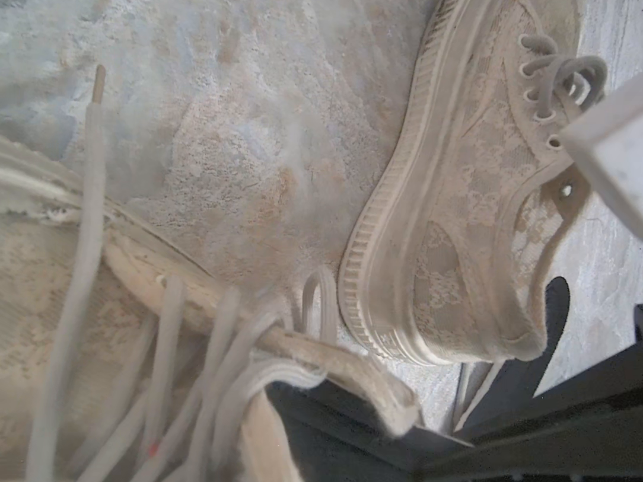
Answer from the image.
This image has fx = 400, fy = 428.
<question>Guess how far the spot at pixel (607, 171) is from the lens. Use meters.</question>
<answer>0.098 meters.</answer>
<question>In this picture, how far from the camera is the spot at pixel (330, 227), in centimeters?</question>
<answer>20.7 centimeters.</answer>
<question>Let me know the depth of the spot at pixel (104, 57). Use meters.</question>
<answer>0.137 meters.</answer>
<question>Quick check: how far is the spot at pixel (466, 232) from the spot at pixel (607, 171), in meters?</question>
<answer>0.092 meters.</answer>
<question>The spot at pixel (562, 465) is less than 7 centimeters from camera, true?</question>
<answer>No.</answer>
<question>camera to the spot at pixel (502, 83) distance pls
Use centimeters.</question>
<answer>20.3 centimeters.</answer>
